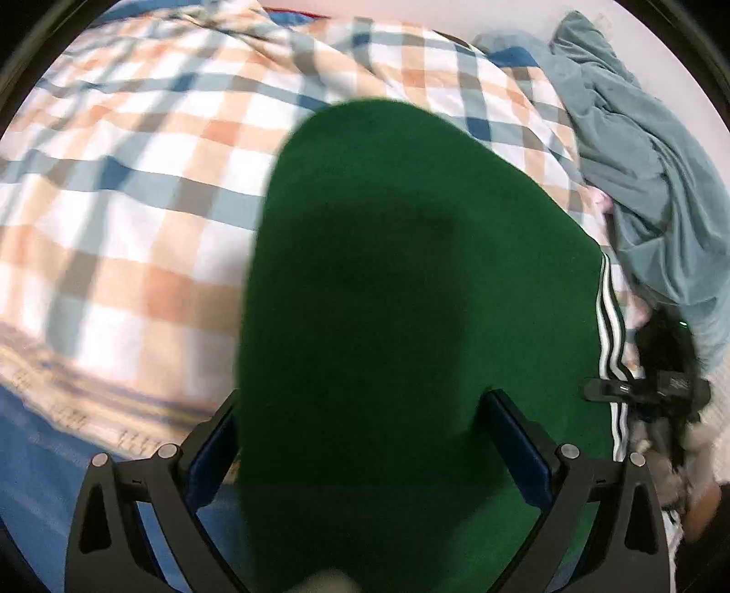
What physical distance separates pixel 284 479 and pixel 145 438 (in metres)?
0.09

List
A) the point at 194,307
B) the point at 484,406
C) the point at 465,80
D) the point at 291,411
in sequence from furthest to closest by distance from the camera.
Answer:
1. the point at 465,80
2. the point at 194,307
3. the point at 484,406
4. the point at 291,411

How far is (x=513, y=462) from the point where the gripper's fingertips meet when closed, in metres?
0.08

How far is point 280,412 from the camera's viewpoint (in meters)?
0.07

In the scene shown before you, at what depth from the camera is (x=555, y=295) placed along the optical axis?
0.14m

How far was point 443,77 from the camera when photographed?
25.5cm

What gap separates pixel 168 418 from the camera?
10.7 cm

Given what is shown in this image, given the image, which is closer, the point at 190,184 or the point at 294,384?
the point at 294,384

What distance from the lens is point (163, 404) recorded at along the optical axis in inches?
4.27

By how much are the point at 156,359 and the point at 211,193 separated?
109mm

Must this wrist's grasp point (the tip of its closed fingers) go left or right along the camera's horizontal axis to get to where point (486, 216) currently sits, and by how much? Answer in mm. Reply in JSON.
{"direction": "right", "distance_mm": 53}

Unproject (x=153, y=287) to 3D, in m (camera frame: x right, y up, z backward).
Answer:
(-0.120, 0.013, -0.122)

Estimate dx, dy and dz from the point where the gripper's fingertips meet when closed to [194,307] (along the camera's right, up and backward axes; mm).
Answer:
(-94, 36, -1)

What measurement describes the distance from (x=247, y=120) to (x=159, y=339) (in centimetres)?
18.0

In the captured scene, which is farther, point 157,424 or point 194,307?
point 194,307

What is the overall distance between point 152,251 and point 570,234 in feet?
0.88

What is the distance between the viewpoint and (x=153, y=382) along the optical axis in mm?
110

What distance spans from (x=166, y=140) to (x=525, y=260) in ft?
0.83

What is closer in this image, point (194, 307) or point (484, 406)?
point (484, 406)

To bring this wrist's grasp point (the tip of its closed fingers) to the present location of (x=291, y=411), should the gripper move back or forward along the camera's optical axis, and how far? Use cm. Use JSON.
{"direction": "back", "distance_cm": 5.8}

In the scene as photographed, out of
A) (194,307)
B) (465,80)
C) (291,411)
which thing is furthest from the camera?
(465,80)

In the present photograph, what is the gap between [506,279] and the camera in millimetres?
115

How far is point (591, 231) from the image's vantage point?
28.0 centimetres

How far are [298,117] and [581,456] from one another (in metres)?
0.28

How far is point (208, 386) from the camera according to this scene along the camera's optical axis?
0.12 m

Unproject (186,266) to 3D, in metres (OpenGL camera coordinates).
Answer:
(-0.104, 0.025, -0.135)

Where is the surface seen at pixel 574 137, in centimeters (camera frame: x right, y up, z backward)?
(34.7, 29.0, -30.2)
